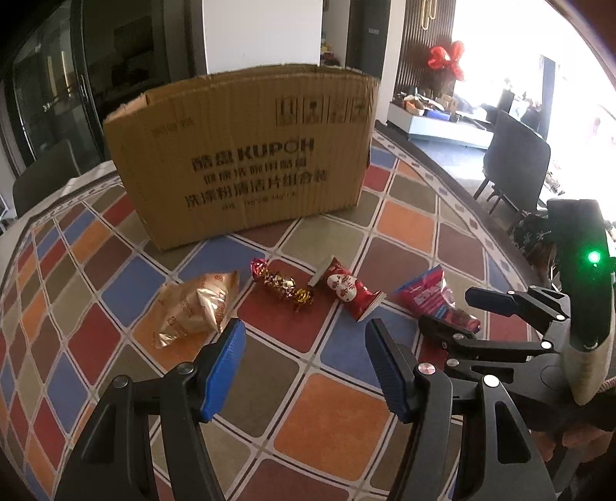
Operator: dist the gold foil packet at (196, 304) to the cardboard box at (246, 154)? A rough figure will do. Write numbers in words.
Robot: one hundred twenty-one millimetres
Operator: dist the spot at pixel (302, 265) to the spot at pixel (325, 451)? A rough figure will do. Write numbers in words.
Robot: one hundred fifty-nine millimetres
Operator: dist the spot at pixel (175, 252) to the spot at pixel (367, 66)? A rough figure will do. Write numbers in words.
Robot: three thousand two hundred sixty-five millimetres
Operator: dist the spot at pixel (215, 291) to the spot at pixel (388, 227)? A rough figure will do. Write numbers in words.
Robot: one hundred ninety-two millimetres
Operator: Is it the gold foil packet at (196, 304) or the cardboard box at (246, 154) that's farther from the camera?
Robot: the cardboard box
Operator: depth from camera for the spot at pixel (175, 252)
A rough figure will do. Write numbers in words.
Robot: two hundred twenty-five millimetres
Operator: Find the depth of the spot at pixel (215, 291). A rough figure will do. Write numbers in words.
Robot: one hundred sixty-three millimetres
